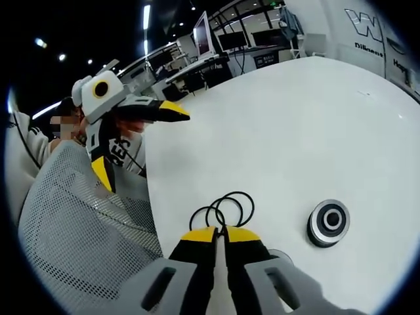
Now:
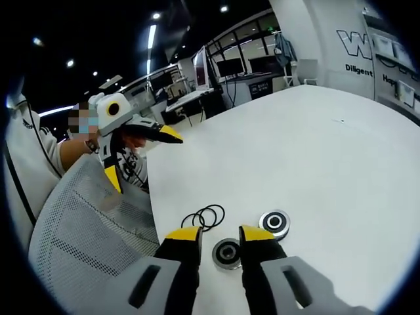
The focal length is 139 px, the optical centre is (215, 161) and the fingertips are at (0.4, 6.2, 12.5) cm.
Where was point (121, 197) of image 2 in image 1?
[113, 194]
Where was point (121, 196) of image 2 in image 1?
[113, 194]
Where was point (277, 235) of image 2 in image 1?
[336, 240]
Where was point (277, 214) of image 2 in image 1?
[335, 207]
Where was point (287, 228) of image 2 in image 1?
[346, 228]
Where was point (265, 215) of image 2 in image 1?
[319, 209]
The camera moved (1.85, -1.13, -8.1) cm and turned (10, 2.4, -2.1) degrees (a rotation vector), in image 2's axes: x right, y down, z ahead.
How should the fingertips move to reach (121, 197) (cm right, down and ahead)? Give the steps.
Same point in image 1: (113, 194)
Lens distortion: too large to triangulate
Depth ≈ 23.6 cm
Right of the camera ≈ -19.7 cm
Down from the camera ≈ 7.5 cm
From the fingertips = (right, down, depth) - fingertips = (-19.7, 7.5, 23.6) - (0.4, 6.2, 12.5) = (-20.1, 1.3, 11.1) cm
Would the fingertips close on that exact spot? no
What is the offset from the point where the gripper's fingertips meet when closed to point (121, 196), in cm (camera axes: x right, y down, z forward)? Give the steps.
Same point in image 1: (113, 194)
Lens distortion: too large to triangulate
Depth ≈ 23.8 cm
Right of the camera ≈ -19.8 cm
Down from the camera ≈ 7.5 cm
From the fingertips = (right, down, depth) - fingertips = (-19.8, 7.5, 23.8) - (0.4, 6.2, 12.5) = (-20.2, 1.3, 11.3) cm
Would the fingertips close on that exact spot? no
